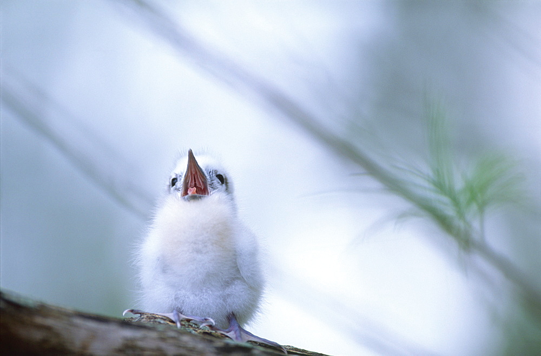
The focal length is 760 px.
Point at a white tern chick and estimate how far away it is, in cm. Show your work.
Position in the image: (200, 253)
Endpoints: (187, 153), (215, 329)
Apparent span = √((215 - 187)² + (329 - 153)²) = 178 px
Real span ≈ 9.5 cm
Depth = focal length × real span / apparent span = 760 × 9.5 / 178 = 40.6 cm
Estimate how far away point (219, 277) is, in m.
0.396
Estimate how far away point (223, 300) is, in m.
0.396
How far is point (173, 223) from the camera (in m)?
0.409
